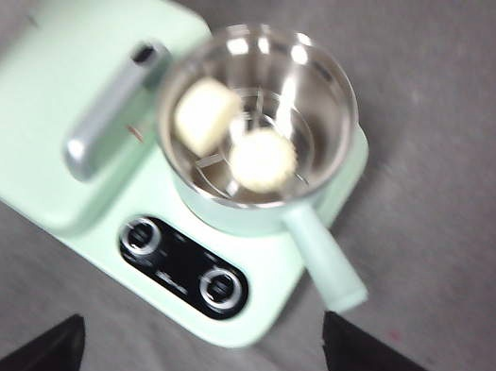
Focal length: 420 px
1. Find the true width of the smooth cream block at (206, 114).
4.9 cm
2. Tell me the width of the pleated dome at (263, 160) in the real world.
5.8 cm
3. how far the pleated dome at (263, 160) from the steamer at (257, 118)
6.0 cm
